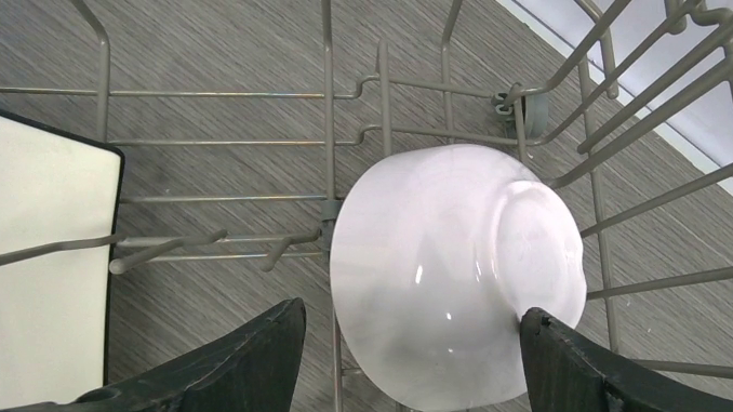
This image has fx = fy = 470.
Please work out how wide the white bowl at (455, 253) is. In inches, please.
3.5
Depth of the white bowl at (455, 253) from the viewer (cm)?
15.0
